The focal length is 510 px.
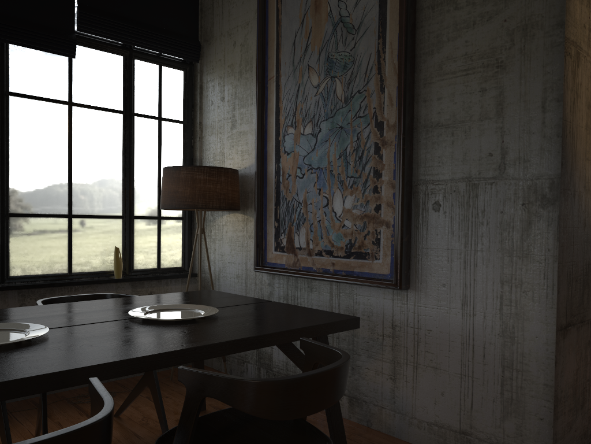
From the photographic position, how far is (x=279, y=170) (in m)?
4.58

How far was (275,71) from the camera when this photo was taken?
4.61 m

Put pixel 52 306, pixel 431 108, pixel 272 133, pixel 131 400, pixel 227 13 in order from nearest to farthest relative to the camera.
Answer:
pixel 52 306, pixel 431 108, pixel 131 400, pixel 272 133, pixel 227 13

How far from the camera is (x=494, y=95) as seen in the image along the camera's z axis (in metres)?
3.20

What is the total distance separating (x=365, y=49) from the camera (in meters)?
3.86

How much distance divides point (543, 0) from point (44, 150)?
160 inches

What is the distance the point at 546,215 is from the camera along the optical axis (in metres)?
2.98

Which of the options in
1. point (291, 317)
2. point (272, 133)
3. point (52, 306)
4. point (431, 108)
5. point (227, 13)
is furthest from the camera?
point (227, 13)

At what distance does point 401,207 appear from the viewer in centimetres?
356

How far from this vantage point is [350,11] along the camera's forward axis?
3.96 m

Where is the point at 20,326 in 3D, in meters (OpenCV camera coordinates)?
(-1.40, 0.45, 2.61)

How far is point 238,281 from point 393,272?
78.7 inches

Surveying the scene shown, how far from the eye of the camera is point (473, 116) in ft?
10.8

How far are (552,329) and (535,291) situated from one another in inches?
9.2

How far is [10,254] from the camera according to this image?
442 centimetres

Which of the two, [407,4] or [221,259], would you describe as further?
[221,259]

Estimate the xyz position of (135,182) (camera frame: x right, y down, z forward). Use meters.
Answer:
(-1.62, -0.57, 5.19)

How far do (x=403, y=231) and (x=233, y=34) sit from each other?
290cm

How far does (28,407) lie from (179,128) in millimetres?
3040

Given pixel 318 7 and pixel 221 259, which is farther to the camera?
pixel 221 259

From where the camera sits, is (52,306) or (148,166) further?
(148,166)

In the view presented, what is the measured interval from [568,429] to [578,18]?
8.14ft

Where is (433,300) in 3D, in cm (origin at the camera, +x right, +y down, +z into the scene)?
(95, 43, 353)
